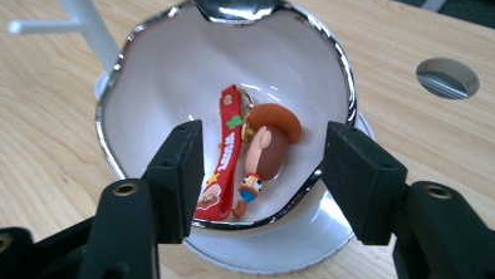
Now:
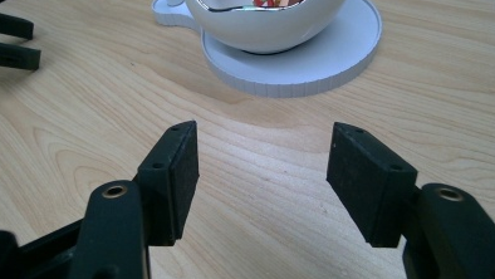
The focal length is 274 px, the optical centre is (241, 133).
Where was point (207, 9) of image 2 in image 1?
hidden
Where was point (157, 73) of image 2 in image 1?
[94, 202]
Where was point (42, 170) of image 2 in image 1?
out of view
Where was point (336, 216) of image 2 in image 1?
out of view
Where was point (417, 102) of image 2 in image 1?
out of view
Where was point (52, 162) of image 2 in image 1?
out of view
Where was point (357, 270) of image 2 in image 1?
out of view
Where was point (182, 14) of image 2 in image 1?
hidden
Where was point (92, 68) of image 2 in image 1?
[14, 179]
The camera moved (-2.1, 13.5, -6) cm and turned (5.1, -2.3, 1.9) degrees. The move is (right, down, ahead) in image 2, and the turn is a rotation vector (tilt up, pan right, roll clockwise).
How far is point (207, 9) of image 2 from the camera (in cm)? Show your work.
Same point in image 1: hidden, so can't triangulate
Estimated depth: about 19.2 cm
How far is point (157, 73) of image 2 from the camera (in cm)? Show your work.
Same point in image 1: (94, 202)
Lens distortion: small
Corrected for the turn = (94, 202) rotated by (-5.1, 2.3, -1.9) degrees = (107, 232)
Disparity in y = 232 - 73 = 159 px
Pixels from centre = 232 - 133 = 99 px
Depth = (focal length * move down - pixels from centre * move ahead) / disparity = (274 * 13.5 - 99 * (-6)) / 159 = (3699 - (-594)) / 159 = 4293 / 159 = 27.0 cm
